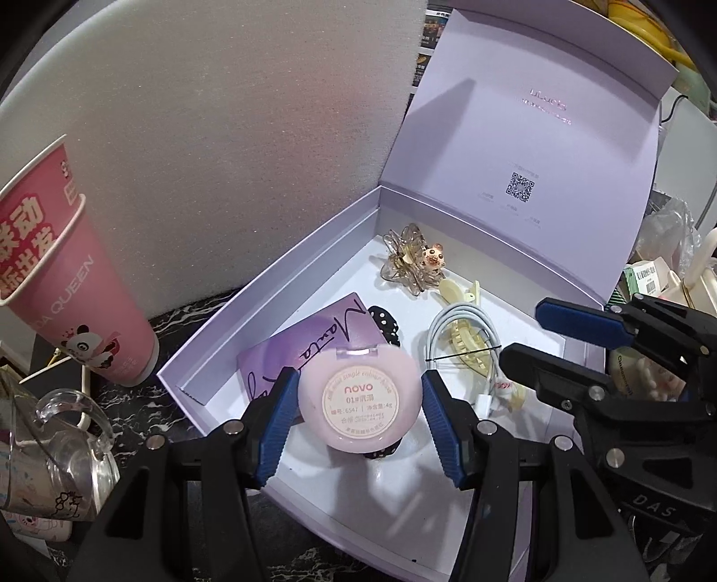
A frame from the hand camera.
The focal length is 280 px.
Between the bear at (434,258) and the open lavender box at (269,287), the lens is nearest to the open lavender box.
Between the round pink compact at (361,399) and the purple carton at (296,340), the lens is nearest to the round pink compact.
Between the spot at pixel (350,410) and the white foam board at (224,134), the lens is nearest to the spot at pixel (350,410).
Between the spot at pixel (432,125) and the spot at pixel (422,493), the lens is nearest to the spot at pixel (422,493).
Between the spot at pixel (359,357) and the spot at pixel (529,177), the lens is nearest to the spot at pixel (359,357).
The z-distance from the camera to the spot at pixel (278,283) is 17 centimeters.
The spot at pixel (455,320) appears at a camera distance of 19 centimeters.
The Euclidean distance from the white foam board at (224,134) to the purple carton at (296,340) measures 14 centimeters.
